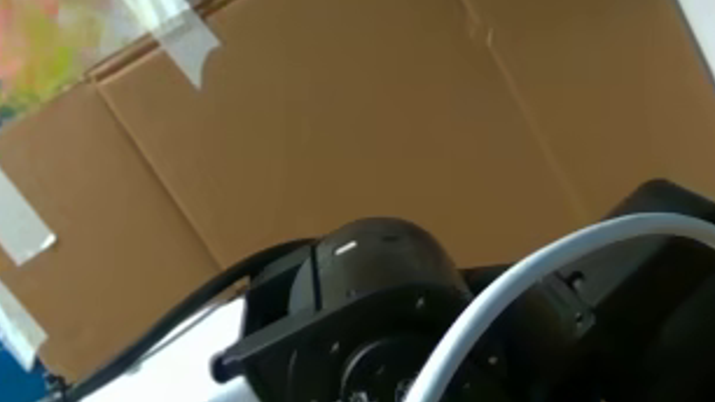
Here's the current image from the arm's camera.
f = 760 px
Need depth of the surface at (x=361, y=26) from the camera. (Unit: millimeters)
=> 822 millimeters
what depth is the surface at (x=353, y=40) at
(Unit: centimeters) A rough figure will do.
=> 82 centimeters
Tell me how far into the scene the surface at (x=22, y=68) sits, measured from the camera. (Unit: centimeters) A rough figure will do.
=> 77 centimeters
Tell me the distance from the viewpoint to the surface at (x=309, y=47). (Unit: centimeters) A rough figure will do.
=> 82 centimeters
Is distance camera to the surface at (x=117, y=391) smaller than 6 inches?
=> no
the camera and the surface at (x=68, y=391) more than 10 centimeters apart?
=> yes
